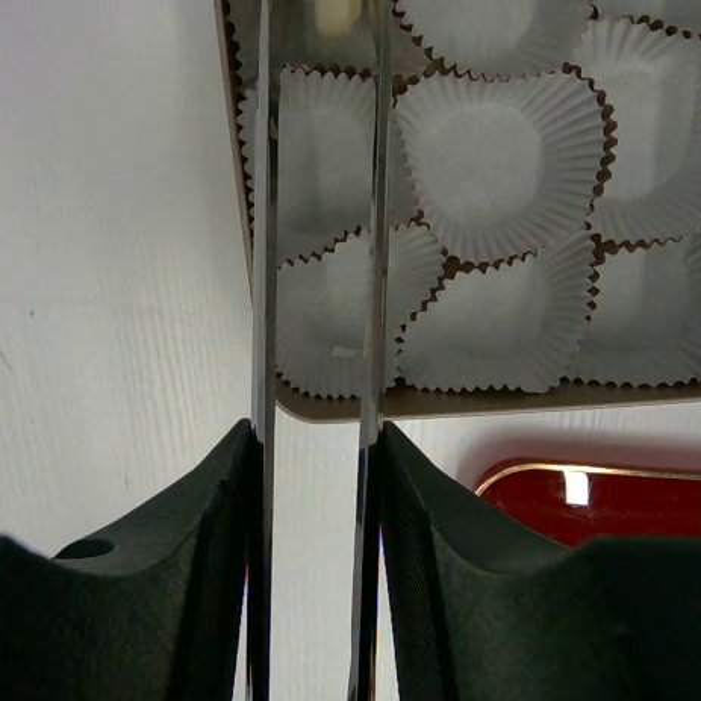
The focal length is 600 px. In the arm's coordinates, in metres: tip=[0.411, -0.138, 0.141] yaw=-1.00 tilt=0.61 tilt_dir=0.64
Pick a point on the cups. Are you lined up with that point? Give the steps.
Cups: pixel (501, 144)
Going straight down, the gripper lands at: (329, 346)
Offset right in the image ≈ 0.063 m
Offset up in the image ≈ 0.078 m
Image right, in the arm's axes = (cos(yaw), sin(yaw)) = (cos(-1.00), sin(-1.00)) = (0.540, -0.841)
Image up, in the arm's axes = (-sin(yaw), cos(yaw)) = (0.841, 0.540)
Move = offset right × image right + offset up × image up = 0.063 × (0.540, -0.841) + 0.078 × (0.841, 0.540) = (0.100, -0.011) m
Goal = tip + move = (0.411, -0.138) + (0.100, -0.011) = (0.511, -0.149) m
Distance to move = √(0.100² + (-0.011)²) = 0.101 m
Lined up (within 0.02 m)? 0.101 ≥ 0.02, so no
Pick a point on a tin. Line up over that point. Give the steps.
Tin: pixel (524, 400)
Going straight down, the gripper lands at: (329, 346)
Offset right in the image ≈ 0.075 m
Offset up in the image ≈ -0.015 m
Image right, in the arm's axes = (cos(yaw), sin(yaw)) = (cos(-1.00), sin(-1.00)) = (0.540, -0.841)
Image up, in the arm's axes = (-sin(yaw), cos(yaw)) = (0.841, 0.540)
Move = offset right × image right + offset up × image up = 0.075 × (0.540, -0.841) + (-0.015) × (0.841, 0.540) = (0.028, -0.071) m
Goal = tip + move = (0.411, -0.138) + (0.028, -0.071) = (0.439, -0.209) m
Distance to move = √(0.028² + (-0.071)²) = 0.076 m
Already lined up (within 0.02 m)? 0.076 ≥ 0.02, so no
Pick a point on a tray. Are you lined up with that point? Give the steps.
Tray: pixel (674, 507)
Going straight down, the gripper lands at: (329, 346)
Offset right in the image ≈ 0.167 m
Offset up in the image ≈ -0.085 m
Image right, in the arm's axes = (cos(yaw), sin(yaw)) = (cos(-1.00), sin(-1.00)) = (0.540, -0.841)
Image up, in the arm's axes = (-sin(yaw), cos(yaw)) = (0.841, 0.540)
Move = offset right × image right + offset up × image up = 0.167 × (0.540, -0.841) + (-0.085) × (0.841, 0.540) = (0.019, -0.186) m
Goal = tip + move = (0.411, -0.138) + (0.019, -0.186) = (0.430, -0.324) m
Distance to move = √(0.019² + (-0.186)²) = 0.187 m
Lined up (within 0.02 m)? 0.187 ≥ 0.02, so no
